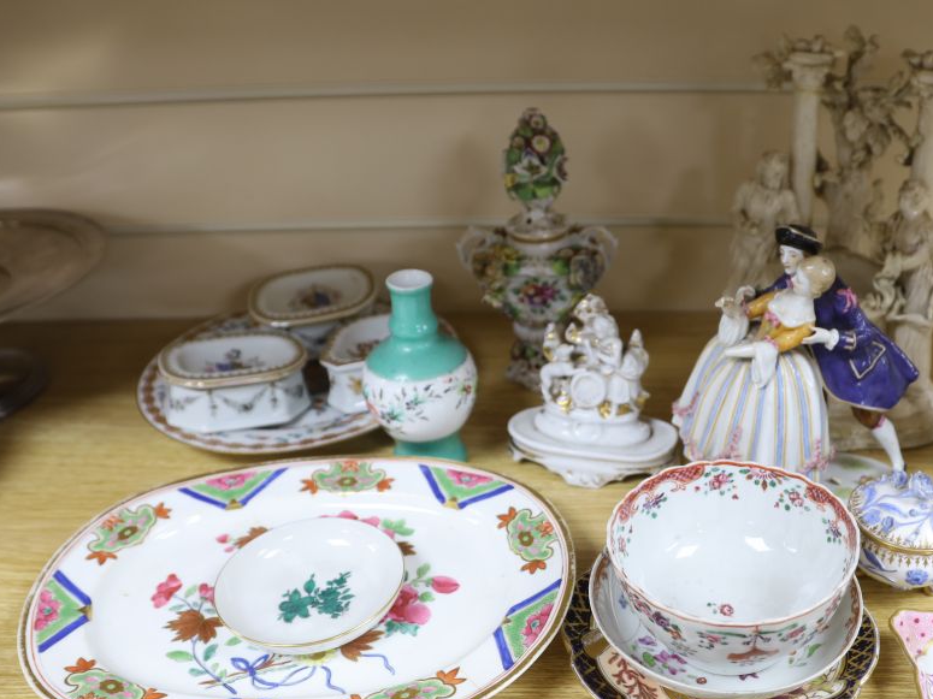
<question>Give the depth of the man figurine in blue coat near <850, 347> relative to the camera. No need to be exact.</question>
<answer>899 millimeters</answer>
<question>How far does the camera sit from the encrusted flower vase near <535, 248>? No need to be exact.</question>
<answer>1035 millimeters</answer>
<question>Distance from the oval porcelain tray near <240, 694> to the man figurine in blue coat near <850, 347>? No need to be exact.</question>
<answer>421 millimeters</answer>
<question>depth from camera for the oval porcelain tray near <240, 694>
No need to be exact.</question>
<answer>821 millimeters</answer>
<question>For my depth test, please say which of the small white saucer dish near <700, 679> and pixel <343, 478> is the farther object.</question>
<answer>pixel <343, 478></answer>
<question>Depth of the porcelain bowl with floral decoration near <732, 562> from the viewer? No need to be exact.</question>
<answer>874 millimeters</answer>
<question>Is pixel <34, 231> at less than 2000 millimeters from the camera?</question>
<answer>yep</answer>
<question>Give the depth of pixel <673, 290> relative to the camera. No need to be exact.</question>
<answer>1207 millimeters</answer>
